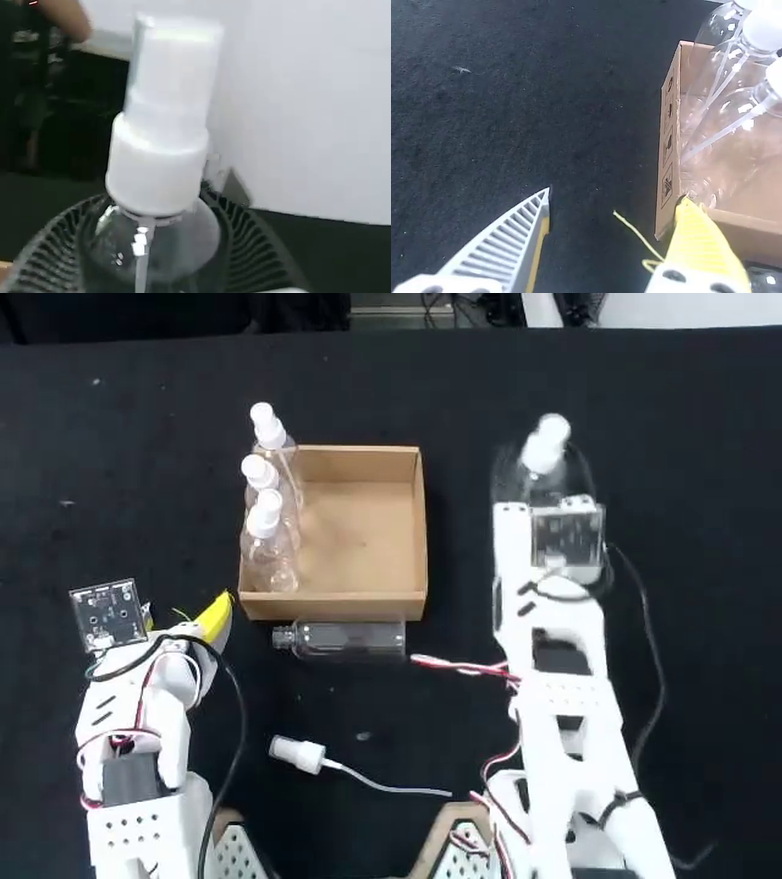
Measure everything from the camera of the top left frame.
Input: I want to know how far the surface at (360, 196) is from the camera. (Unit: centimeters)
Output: Depth: 71.3 centimeters.
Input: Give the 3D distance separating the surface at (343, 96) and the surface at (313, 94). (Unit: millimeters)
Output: Close to 90 millimeters.
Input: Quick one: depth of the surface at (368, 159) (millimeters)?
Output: Somewhere near 702 millimeters.
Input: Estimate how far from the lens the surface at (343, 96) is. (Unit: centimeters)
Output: 76.0 centimeters, roughly.
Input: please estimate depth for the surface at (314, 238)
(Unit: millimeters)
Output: About 446 millimeters from the camera.
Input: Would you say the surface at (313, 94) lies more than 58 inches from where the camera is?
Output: No.
